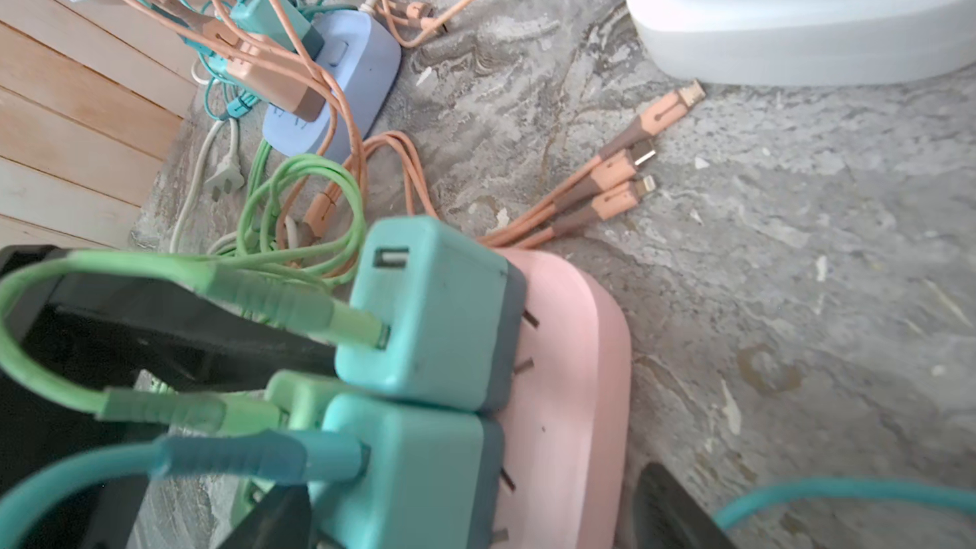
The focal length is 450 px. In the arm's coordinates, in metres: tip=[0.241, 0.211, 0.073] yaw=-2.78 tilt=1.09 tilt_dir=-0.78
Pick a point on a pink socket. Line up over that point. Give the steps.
Pink socket: pixel (567, 401)
Where the gripper would land: (527, 489)
Offset right in the image ≈ 0.014 m
Offset up in the image ≈ 0.019 m
Image right, in the arm's axes = (cos(yaw), sin(yaw)) = (cos(-2.78), sin(-2.78)) = (-0.935, -0.354)
Image up, in the arm's axes = (-sin(yaw), cos(yaw)) = (0.354, -0.935)
Move = offset right × image right + offset up × image up = 0.014 × (-0.935, -0.354) + 0.019 × (0.354, -0.935) = (-0.006, -0.023) m
New position = tip + move = (0.241, 0.211) + (-0.006, -0.023) = (0.235, 0.188) m
Distance to move = √((-0.006)² + (-0.023)²) = 0.024 m
Already lined up (within 0.02 m)? 0.024 ≥ 0.02, so no
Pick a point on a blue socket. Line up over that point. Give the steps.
Blue socket: pixel (351, 62)
Where the gripper would land: (527, 489)
Offset right in the image ≈ -0.101 m
Offset up in the image ≈ 0.210 m
Image right, in the arm's axes = (cos(yaw), sin(yaw)) = (cos(-2.78), sin(-2.78)) = (-0.935, -0.354)
Image up, in the arm's axes = (-sin(yaw), cos(yaw)) = (0.354, -0.935)
Move = offset right × image right + offset up × image up = -0.101 × (-0.935, -0.354) + 0.210 × (0.354, -0.935) = (0.169, -0.161) m
New position = tip + move = (0.241, 0.211) + (0.169, -0.161) = (0.410, 0.050) m
Distance to move = √(0.169² + (-0.161)²) = 0.233 m
Already lined up (within 0.02 m)? 0.233 ≥ 0.02, so no
